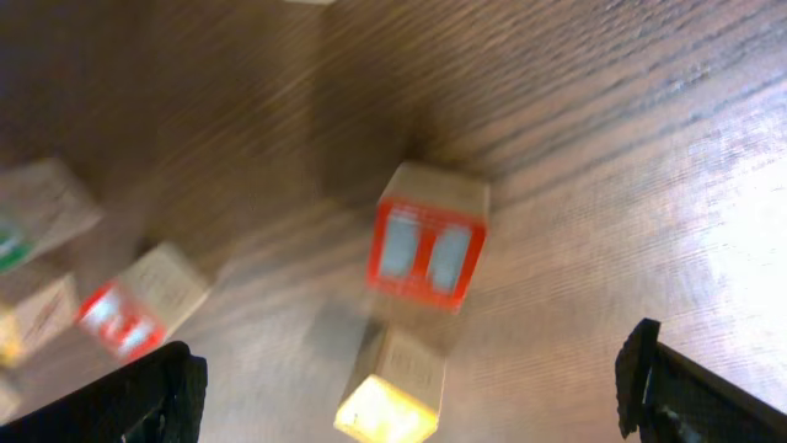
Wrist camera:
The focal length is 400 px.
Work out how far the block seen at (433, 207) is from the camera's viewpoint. 4.1 inches
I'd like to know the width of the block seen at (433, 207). 1.1 inches
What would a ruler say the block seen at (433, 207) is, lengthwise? 1.6 inches
